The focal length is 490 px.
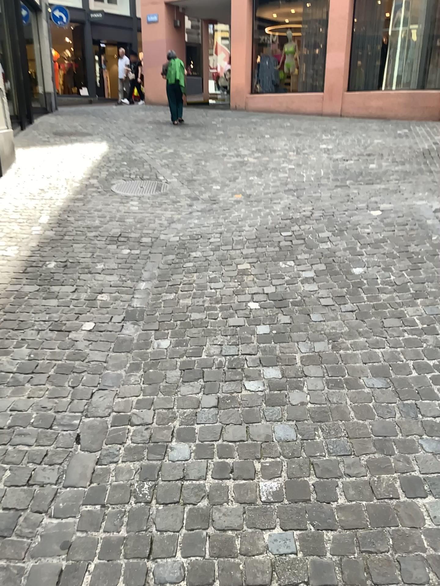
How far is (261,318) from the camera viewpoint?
9.64ft

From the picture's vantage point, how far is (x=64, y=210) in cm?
498

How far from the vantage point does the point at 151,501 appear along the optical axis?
69.9 inches

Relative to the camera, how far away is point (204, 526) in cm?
167

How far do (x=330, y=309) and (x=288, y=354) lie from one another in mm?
557

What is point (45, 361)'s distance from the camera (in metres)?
2.60

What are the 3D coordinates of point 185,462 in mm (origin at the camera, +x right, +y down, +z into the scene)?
(-133, 700, 1938)

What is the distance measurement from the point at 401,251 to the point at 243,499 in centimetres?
248

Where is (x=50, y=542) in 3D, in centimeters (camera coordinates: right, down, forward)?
(-57, 87, 165)

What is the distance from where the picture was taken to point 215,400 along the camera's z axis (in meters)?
2.27

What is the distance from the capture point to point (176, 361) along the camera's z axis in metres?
2.58

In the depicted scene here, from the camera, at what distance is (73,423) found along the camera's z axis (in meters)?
2.17

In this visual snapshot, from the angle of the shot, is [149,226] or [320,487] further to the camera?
[149,226]

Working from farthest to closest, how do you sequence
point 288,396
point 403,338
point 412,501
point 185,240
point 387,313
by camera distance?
point 185,240 → point 387,313 → point 403,338 → point 288,396 → point 412,501

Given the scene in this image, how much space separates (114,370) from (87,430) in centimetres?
44

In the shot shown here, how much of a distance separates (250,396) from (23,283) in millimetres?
2025

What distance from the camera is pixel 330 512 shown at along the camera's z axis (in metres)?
1.69

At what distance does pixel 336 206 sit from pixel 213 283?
1.82 metres

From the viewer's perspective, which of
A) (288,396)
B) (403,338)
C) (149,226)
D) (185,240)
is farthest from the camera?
(149,226)

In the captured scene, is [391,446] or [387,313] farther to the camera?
[387,313]

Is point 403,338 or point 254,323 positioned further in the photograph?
point 254,323

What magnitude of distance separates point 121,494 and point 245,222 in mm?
3045

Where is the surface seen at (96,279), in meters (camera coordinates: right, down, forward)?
(-0.89, -0.05, 3.54)
